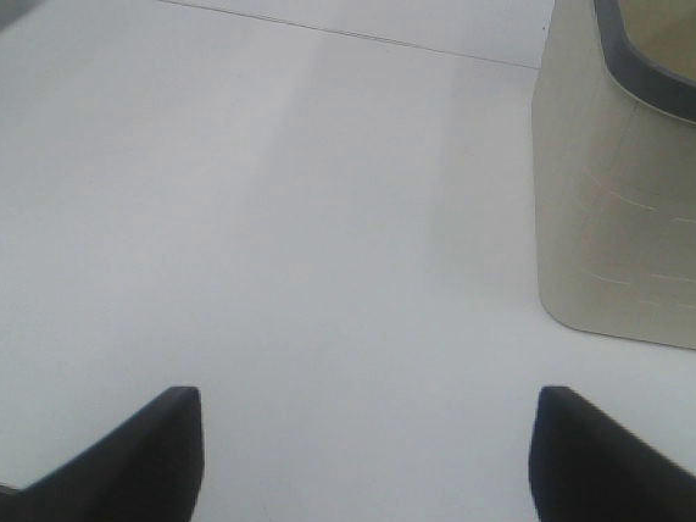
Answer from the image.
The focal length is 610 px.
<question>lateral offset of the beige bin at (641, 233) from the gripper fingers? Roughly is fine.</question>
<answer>It's 16 cm to the right.</answer>
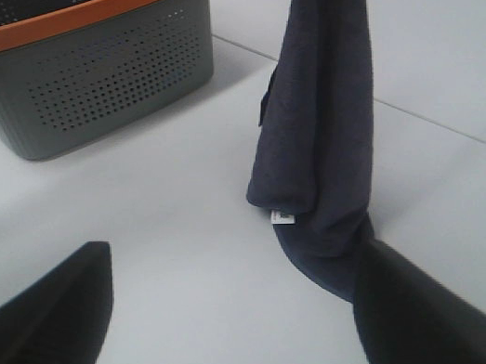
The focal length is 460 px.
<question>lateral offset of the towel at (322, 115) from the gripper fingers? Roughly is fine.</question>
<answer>It's 8 cm to the right.</answer>
